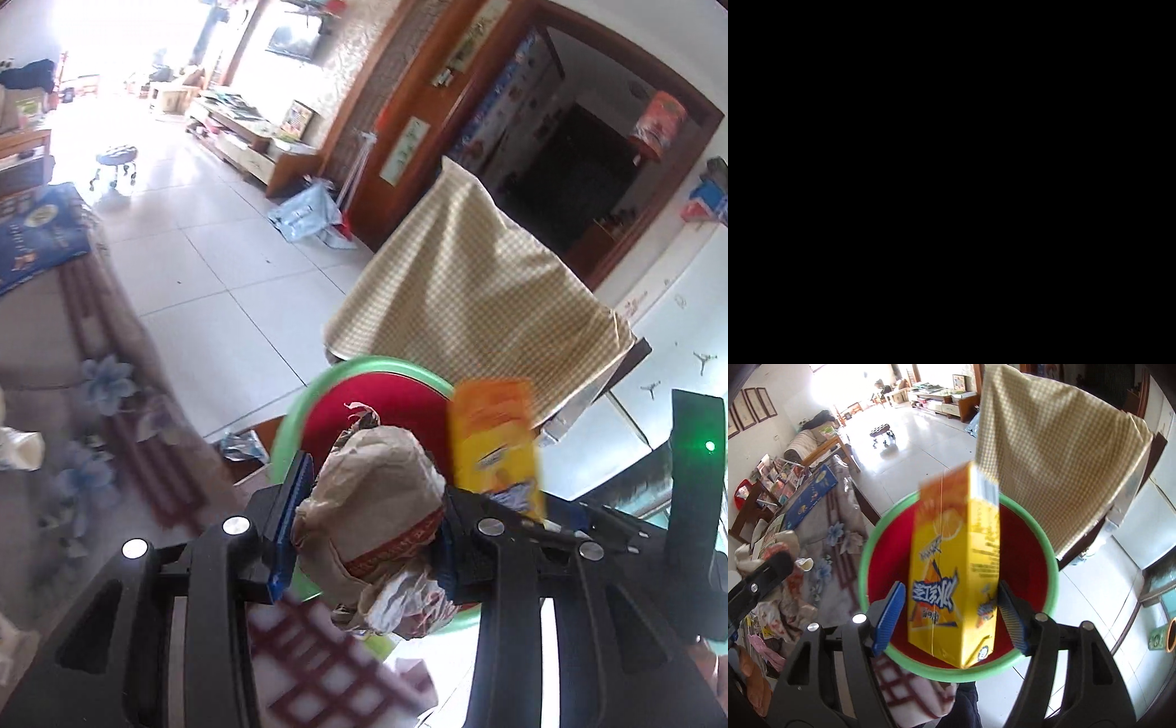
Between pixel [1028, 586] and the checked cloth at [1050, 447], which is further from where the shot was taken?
The checked cloth at [1050, 447] sits farther back.

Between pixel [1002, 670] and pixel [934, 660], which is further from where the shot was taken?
Pixel [934, 660] sits farther back.

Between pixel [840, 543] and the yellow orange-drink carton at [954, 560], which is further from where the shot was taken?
Pixel [840, 543] sits farther back.

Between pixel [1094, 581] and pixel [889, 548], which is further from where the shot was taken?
Pixel [1094, 581] sits farther back.

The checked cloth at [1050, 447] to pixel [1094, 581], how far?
Approximately 1013 millimetres.

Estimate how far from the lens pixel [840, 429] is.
I'd say 2237 millimetres.

